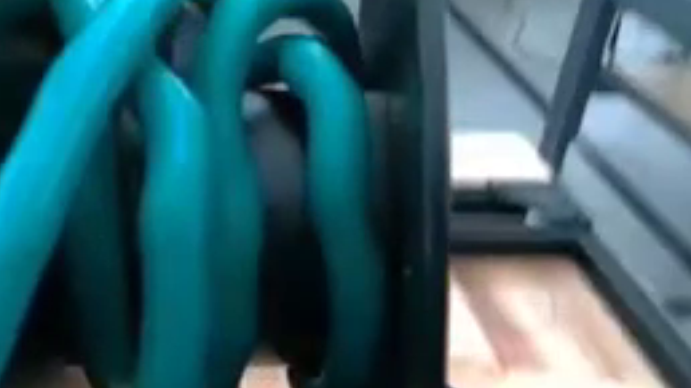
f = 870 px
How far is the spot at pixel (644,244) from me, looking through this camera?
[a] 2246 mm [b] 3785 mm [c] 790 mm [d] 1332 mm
a
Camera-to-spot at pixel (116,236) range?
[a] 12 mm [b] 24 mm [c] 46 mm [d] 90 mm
d
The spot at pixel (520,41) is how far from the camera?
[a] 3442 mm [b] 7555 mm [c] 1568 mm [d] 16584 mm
a
